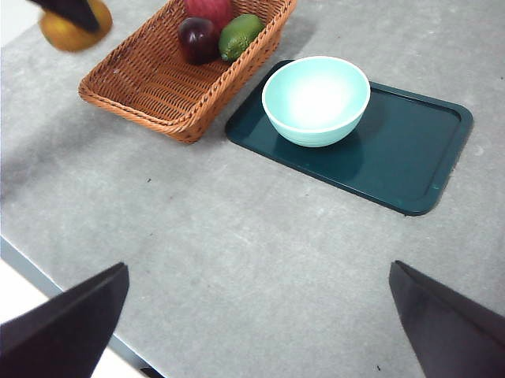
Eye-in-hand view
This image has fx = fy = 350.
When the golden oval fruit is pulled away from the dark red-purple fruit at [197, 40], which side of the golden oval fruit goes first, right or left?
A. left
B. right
A
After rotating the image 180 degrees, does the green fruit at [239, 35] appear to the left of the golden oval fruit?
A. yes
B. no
A
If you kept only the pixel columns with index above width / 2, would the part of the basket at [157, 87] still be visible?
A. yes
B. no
B
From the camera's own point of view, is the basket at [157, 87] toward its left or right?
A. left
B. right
A
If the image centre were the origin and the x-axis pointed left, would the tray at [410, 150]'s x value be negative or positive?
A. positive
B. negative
B
